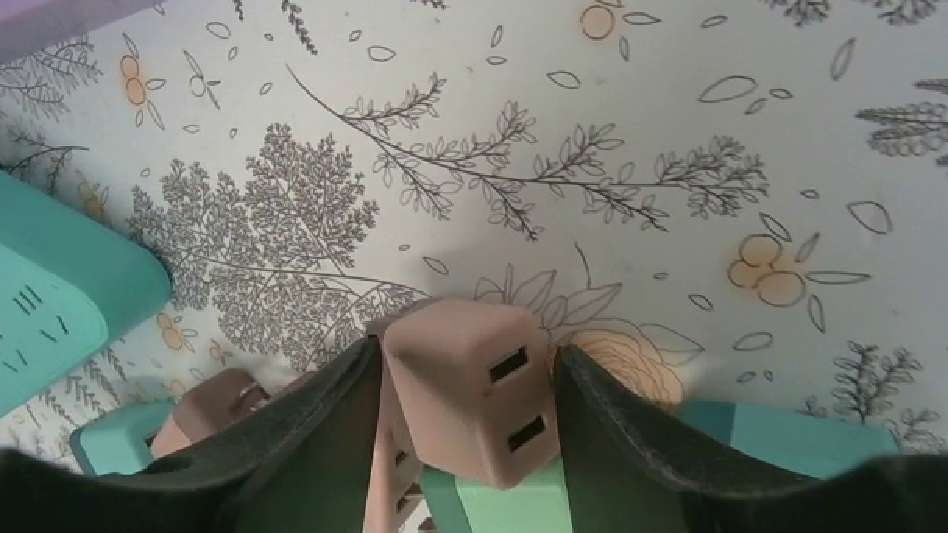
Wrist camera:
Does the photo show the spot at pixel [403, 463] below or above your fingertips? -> below
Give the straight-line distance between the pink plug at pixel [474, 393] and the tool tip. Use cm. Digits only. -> 1.5
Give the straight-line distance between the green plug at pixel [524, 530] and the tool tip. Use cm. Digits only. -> 4.9
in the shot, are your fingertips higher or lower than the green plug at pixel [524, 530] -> higher
